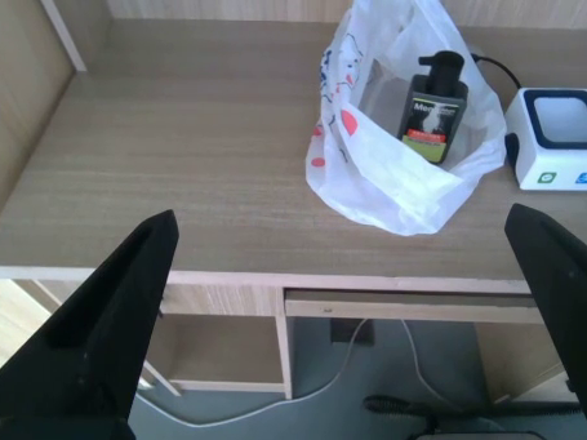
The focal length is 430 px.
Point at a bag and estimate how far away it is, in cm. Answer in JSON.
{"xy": [399, 194], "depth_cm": 41.2}
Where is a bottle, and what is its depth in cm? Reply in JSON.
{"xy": [436, 96], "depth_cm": 44.2}
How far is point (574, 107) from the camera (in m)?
0.49
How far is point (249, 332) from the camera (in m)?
1.01
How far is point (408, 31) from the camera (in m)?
0.56
